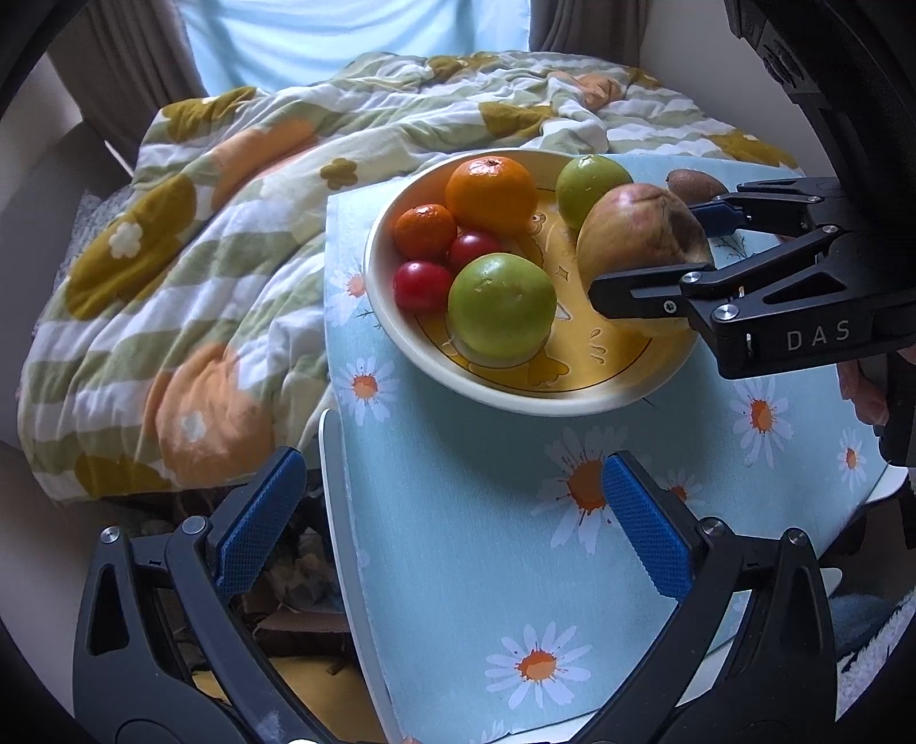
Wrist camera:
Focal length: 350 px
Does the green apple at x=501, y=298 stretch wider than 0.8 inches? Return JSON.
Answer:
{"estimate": true}
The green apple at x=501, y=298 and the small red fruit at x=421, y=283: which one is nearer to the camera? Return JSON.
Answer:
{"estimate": "green apple"}
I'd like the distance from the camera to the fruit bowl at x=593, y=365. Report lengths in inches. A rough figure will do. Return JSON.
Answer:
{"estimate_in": 7}
